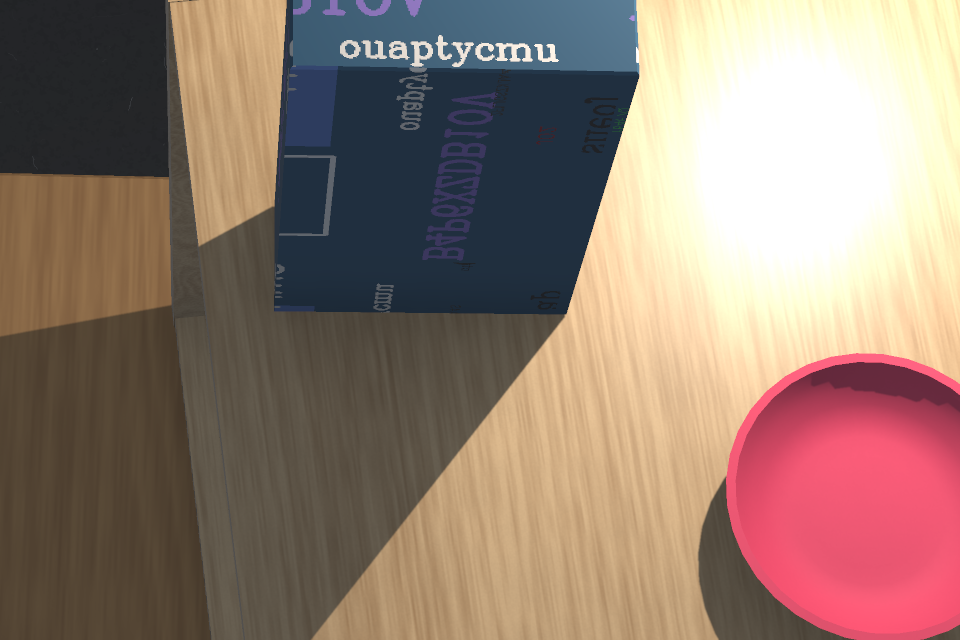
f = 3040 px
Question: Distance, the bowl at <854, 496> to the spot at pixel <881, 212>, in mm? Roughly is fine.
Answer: 101

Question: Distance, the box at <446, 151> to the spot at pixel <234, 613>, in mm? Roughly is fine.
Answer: 413

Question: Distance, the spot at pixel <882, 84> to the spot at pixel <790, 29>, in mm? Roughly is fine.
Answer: 36

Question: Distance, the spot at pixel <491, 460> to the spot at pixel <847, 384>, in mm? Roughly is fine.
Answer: 116

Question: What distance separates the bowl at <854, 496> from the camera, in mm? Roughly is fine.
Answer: 959

